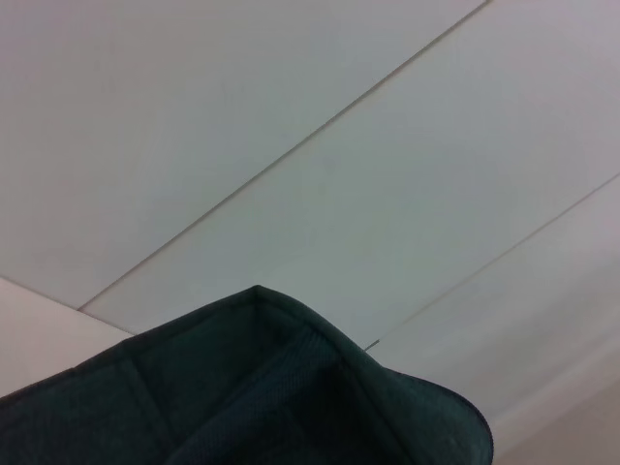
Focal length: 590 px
depth reading for the point at (271,278) (centimeters) = 55
Euclidean distance the point at (334,214) to the point at (211,299) (centimeters) = 14
distance from the point at (383,184) to the point at (573,359) (centimeters) = 80
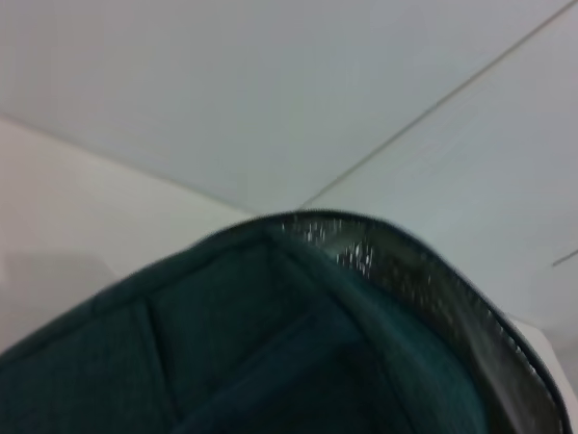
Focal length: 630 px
depth reading for the point at (270,142) (centimeters) = 46
Euclidean distance the point at (220,134) to the point at (427,96) (centimeters) = 15
distance from the point at (379,136) to the point at (270,142) (centimeters) = 8
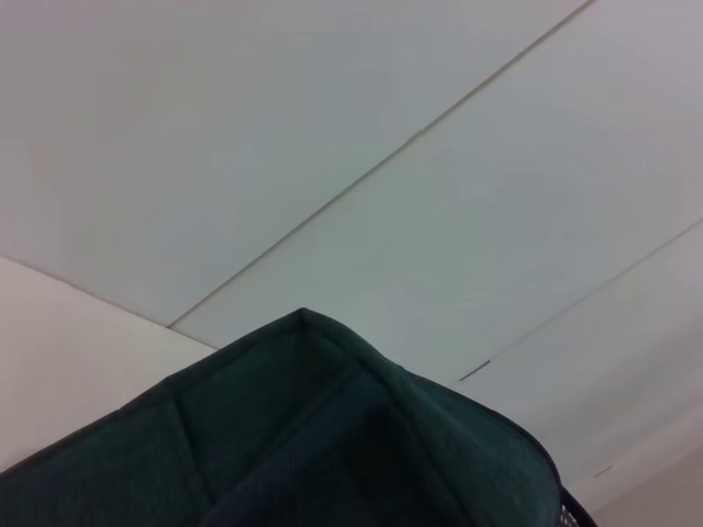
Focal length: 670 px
depth reading for the point at (581,71) (centimeters) = 45
Euclidean distance the point at (424,332) to the point at (581,71) (centimeters) = 29
distance from the point at (646,44) to the point at (270,204) (centimeters) = 27
